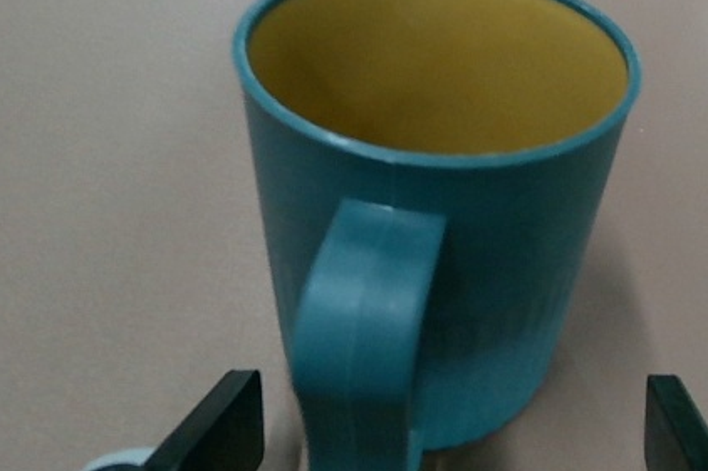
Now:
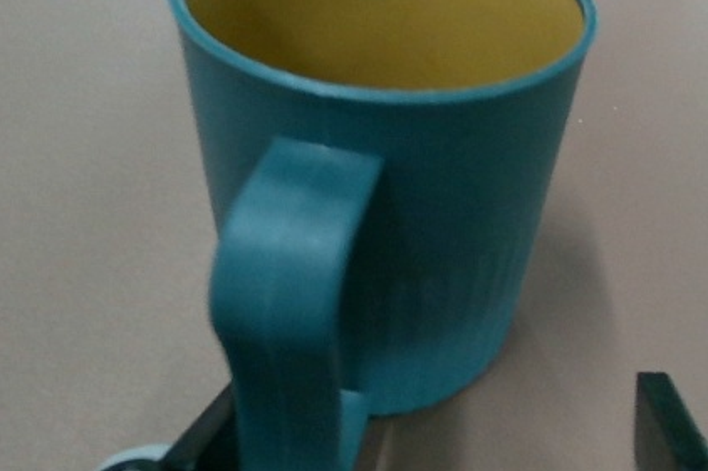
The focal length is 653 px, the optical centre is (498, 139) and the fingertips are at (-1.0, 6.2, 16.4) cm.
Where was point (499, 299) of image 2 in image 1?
[545, 336]
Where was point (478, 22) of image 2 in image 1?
[518, 64]
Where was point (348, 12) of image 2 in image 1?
[390, 57]
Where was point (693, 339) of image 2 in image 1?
out of view
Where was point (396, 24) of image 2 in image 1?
[437, 66]
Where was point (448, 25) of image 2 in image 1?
[488, 67]
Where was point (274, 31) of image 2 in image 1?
[322, 78]
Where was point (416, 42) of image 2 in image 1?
[456, 83]
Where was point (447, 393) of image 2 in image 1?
[495, 426]
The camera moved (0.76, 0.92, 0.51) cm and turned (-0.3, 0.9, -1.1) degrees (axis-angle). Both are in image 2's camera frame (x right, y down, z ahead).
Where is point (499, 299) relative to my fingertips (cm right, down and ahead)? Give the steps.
In image 1: (545, 336)
Lens distortion: small
Without the rotation = (545, 336) rotated by (0.3, -0.9, 1.1) degrees = (531, 333)
Disparity in y = 333 − 299 = 34 px
Pixels from centre = 333 − 139 = 194 px
Depth = (focal length × move down − pixels from centre × move ahead) ÷ disparity = (653 × 0.92 − 194 × 0.51) ÷ 34 = (600.76 − 98.94) ÷ 34 = 501.82 ÷ 34 = 14.8 cm
Right of the camera = (x − centre x) × depth ÷ focal length = (499 − 498) × 14.8 ÷ 653 = 0.0 cm
Down from the camera = (y − centre y) × depth ÷ focal length = (299 − 139) × 14.8 ÷ 653 = 3.6 cm
Offset = (right, down, depth) − fingertips = (0.0, 3.6, 14.8) − (-1.0, 6.2, 16.4) = (1.0, -2.6, -1.6) cm
Between the fingers? no
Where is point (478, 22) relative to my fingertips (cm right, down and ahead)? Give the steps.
In image 1: (518, 64)
Lens distortion: small
Without the rotation = (518, 64) rotated by (0.3, -0.9, 1.1) degrees = (509, 61)
Disparity in y = 61 − 22 = 39 px
Pixels from centre = 61 − 139 = -78 px
Depth = (focal length × move down − pixels from centre × move ahead) ÷ disparity = (653 × 0.92 − (-78) × 0.51) ÷ 39 = (600.76 − (-39.78)) ÷ 39 = 640.54 ÷ 39 = 16.4 cm
Right of the camera = (x − centre x) × depth ÷ focal length = (478 − 498) × 16.4 ÷ 653 = -0.5 cm
Down from the camera = (y − centre y) × depth ÷ focal length = (22 − 139) × 16.4 ÷ 653 = -2.9 cm
Offset = (right, down, depth) − fingertips = (-0.5, -2.9, 16.4) − (-1.0, 6.2, 16.4) = (0.5, -9.1, 0.0) cm
Between the fingers? no
